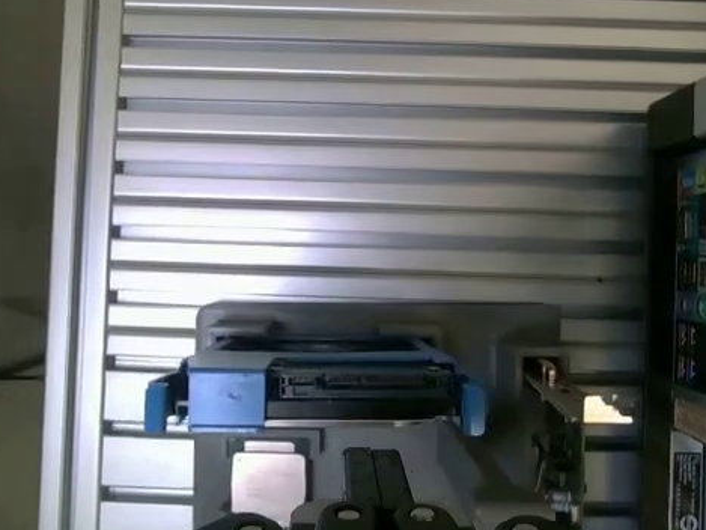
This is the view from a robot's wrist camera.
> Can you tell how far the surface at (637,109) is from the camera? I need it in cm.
36.4
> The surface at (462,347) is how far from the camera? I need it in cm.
35.3
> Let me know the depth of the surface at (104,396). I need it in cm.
35.7
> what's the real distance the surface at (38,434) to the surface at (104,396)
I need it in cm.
99.8
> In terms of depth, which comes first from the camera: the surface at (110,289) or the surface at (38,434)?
surface at (110,289)
